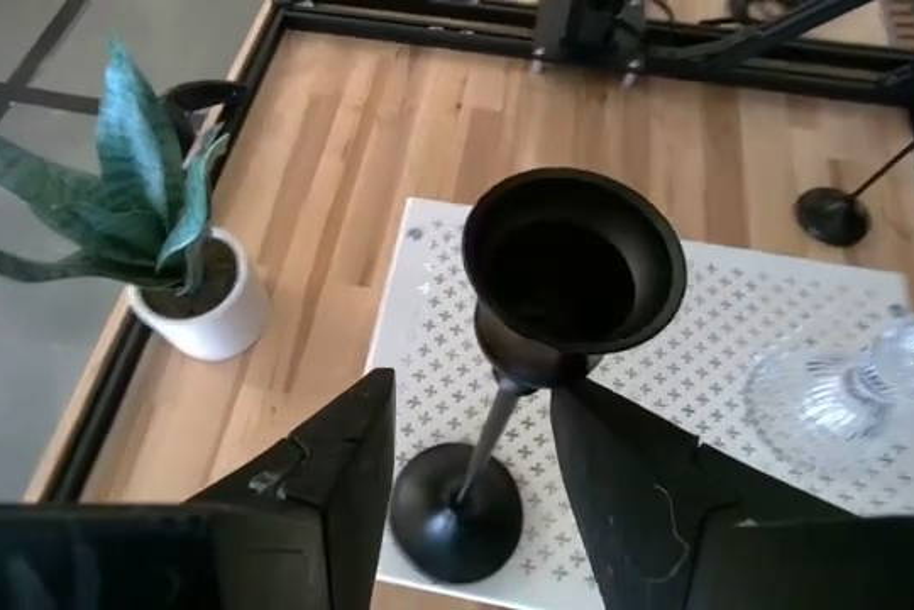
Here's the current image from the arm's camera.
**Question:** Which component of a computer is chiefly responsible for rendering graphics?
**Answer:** The graphics processing unit (GPU)

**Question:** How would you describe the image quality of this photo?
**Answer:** The photo is somewhat soft and grainy, though the main objects remain recognizable.

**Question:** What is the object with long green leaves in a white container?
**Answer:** A potted plant

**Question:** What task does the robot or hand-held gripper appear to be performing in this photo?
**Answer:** The gripper appears to be grasping or positioning itself around a black candle holder.

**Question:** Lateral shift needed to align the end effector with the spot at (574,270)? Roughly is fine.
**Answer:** Probably 17 mm right.

